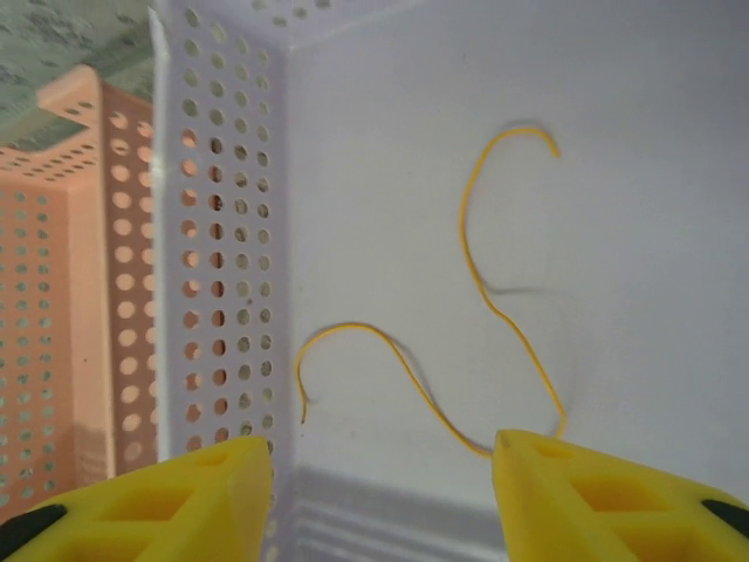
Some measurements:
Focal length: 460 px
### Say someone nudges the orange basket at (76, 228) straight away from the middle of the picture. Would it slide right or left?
left

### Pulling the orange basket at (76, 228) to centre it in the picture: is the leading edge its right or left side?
right

